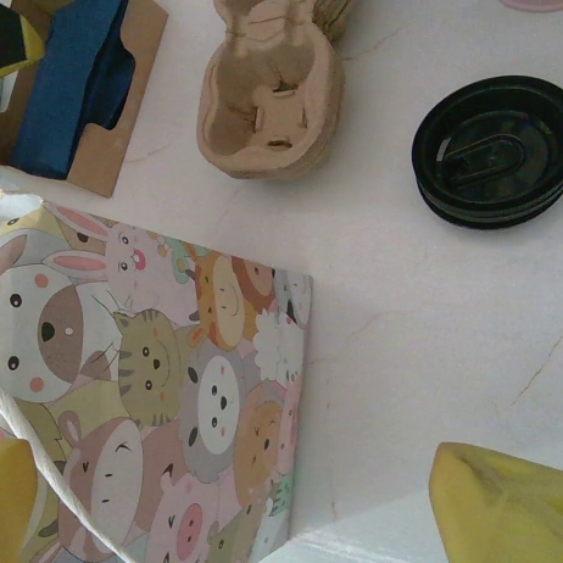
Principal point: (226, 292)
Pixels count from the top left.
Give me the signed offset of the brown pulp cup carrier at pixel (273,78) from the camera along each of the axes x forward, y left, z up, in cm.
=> (37.1, -3.6, 16.6)
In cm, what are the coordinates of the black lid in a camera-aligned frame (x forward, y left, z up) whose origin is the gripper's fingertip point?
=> (20.0, -16.7, 12.4)
